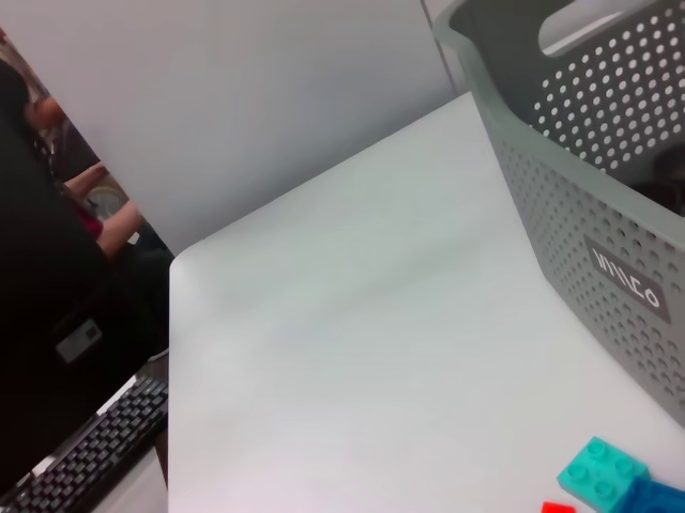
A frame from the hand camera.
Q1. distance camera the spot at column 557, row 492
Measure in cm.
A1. Looks like 33.4 centimeters.

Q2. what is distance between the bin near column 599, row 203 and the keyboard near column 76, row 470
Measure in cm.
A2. The distance is about 80.3 centimeters.

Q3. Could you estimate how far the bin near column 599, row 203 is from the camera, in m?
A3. 0.267 meters from the camera.

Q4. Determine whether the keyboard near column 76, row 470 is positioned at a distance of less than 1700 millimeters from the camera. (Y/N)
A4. Y

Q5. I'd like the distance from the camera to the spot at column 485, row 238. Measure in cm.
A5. About 52.3 centimeters.

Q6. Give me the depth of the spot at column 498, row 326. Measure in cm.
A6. Close to 44.2 centimeters.

